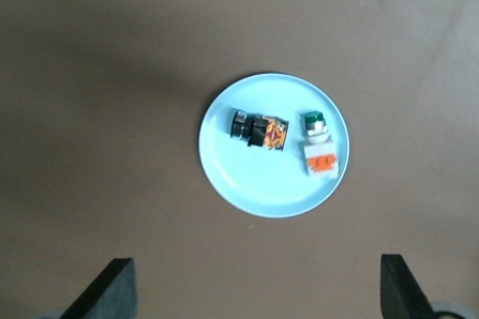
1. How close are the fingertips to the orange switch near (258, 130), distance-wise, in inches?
about 13.0 inches
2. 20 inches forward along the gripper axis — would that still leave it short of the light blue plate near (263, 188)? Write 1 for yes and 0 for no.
0
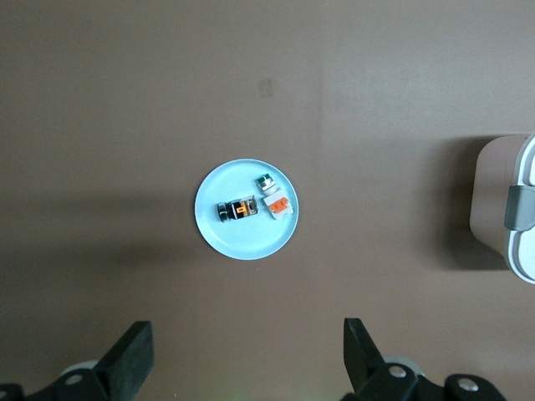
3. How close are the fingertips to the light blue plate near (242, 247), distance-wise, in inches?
about 17.4 inches
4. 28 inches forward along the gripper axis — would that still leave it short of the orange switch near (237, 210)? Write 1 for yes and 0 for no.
0
